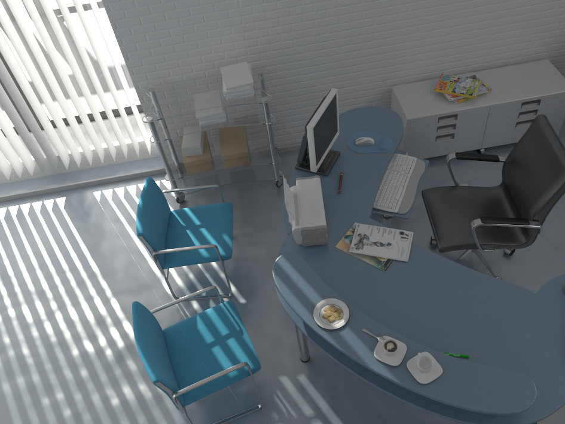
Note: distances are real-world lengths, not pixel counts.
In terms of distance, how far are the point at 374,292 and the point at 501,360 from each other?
63cm

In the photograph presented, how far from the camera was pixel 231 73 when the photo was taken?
366cm

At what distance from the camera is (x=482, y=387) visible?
2.07 metres

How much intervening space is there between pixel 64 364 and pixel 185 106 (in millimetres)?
1864

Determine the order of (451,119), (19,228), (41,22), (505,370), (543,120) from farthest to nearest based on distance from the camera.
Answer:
(19,228), (451,119), (41,22), (543,120), (505,370)

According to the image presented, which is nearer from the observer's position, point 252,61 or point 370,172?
point 370,172

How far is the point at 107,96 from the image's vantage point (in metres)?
4.59

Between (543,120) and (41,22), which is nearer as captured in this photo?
(543,120)

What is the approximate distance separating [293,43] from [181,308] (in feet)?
6.63

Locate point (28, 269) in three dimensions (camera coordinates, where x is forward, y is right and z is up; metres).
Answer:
(3.93, -1.89, -0.43)

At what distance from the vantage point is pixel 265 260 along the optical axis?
3.74 metres

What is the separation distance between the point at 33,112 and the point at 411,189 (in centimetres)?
329

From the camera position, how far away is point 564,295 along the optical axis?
8.06ft

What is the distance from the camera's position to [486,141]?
413 centimetres

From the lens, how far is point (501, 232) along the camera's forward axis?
10.4 ft

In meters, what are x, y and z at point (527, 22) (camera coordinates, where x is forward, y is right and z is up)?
(3.95, 1.80, 1.40)

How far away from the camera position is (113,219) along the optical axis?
418cm

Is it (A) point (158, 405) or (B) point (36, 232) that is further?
(B) point (36, 232)

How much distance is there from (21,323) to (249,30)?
2556mm

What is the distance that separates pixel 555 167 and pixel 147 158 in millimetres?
3201

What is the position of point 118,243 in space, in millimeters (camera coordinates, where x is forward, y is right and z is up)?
(4008, -1243, -236)

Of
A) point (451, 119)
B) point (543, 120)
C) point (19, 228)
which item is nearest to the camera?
point (543, 120)

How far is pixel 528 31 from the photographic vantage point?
4008 mm
